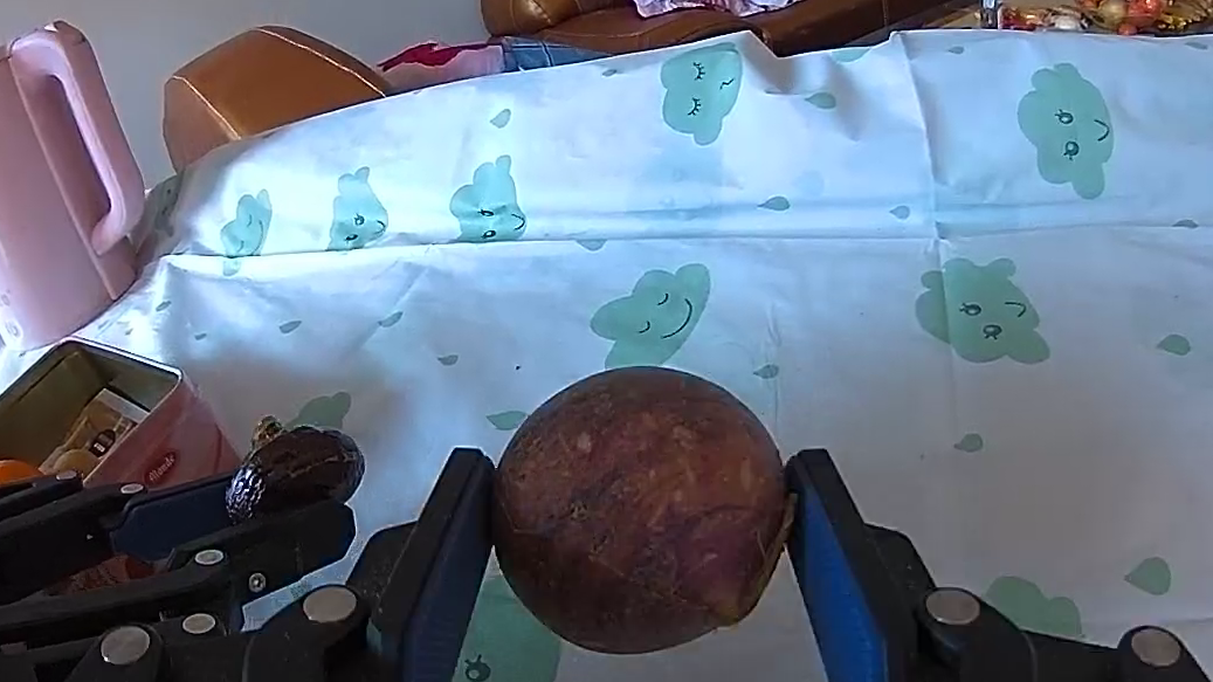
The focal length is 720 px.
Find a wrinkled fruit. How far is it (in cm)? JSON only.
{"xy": [297, 468], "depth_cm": 16.7}
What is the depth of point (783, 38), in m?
2.114
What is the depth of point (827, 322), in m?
0.252
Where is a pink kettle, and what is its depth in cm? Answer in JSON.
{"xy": [25, 142], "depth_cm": 35.6}
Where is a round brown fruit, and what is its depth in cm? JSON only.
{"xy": [641, 516], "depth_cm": 9.8}
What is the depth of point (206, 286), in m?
0.402
